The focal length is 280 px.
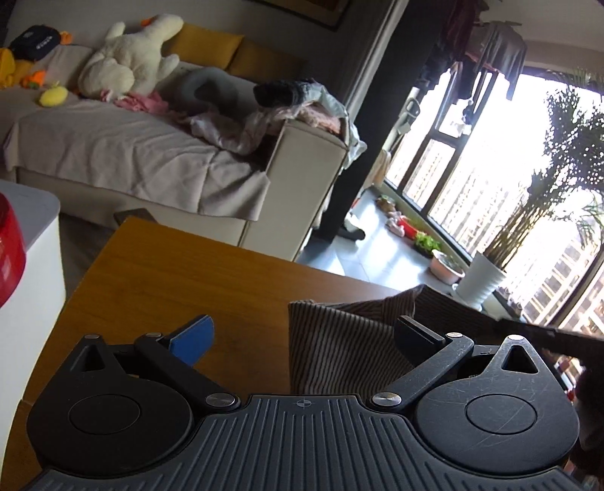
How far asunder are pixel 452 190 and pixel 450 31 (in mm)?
1677

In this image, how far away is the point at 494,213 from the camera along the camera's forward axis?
209.5 centimetres

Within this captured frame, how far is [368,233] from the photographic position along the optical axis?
2254 mm

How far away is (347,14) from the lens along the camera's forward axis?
1199 millimetres

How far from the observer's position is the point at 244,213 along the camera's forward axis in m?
0.916

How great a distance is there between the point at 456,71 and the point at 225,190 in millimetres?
2692

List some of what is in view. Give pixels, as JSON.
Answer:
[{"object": "striped garment", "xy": [339, 340]}]

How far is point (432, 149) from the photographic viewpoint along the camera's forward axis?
3089 millimetres

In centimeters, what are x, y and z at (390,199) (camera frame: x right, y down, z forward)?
(110.8, -62.8, 338.2)

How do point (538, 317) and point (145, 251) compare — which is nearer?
point (145, 251)

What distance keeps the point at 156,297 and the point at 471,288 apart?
200.1 centimetres

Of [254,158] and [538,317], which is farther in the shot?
[538,317]

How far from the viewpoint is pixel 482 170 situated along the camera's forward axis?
7.496 ft

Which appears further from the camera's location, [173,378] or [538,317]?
[538,317]

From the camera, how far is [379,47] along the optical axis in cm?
102.5

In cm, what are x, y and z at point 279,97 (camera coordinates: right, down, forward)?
(-7.7, -50.0, 83.4)

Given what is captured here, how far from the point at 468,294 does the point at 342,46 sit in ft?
5.871

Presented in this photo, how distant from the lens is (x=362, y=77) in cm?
109.4
